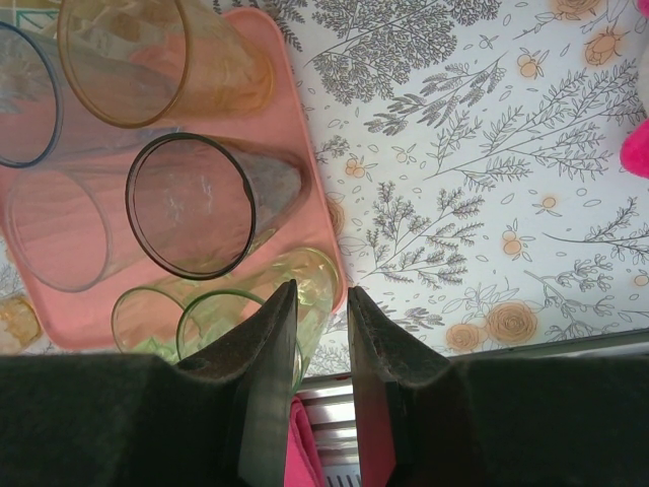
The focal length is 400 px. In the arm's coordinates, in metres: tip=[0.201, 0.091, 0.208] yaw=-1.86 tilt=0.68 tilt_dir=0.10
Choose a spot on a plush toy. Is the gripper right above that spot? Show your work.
Plush toy: at (634, 154)
Where the gripper would land: (396, 209)
Gap right in the image ≈ 0.154 m
Gap up in the image ≈ 0.047 m
Image right, in the arm's axes = (cos(yaw), sin(yaw)) = (cos(-1.86), sin(-1.86)) = (-0.285, -0.958)
Image up, in the arm's axes = (-sin(yaw), cos(yaw)) = (0.958, -0.285)
Move = gap right × image right + gap up × image up = 0.154 × (-0.285, -0.958) + 0.047 × (0.958, -0.285) = (0.001, -0.161) m
Goal = tip + move = (0.201, 0.091) + (0.001, -0.161) = (0.202, -0.070) m
Length of the move = √(0.001² + (-0.161)²) = 0.161 m
Lined up (within 0.02 m)? 0.161 ≥ 0.02, so no
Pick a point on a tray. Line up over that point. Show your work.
Tray: at (75, 319)
Where the gripper would land: (396, 209)
Gap right in the image ≈ -0.365 m
Gap up in the image ≈ -0.147 m
Image right, in the arm's axes = (cos(yaw), sin(yaw)) = (cos(-1.86), sin(-1.86)) = (-0.285, -0.958)
Image up, in the arm's axes = (-sin(yaw), cos(yaw)) = (0.958, -0.285)
Move = gap right × image right + gap up × image up = -0.365 × (-0.285, -0.958) + (-0.147) × (0.958, -0.285) = (-0.037, 0.392) m
Goal = tip + move = (0.201, 0.091) + (-0.037, 0.392) = (0.164, 0.483) m
Length of the move = √((-0.037)² + 0.392²) = 0.394 m
Already lined up (within 0.02 m)? 0.394 ≥ 0.02, so no
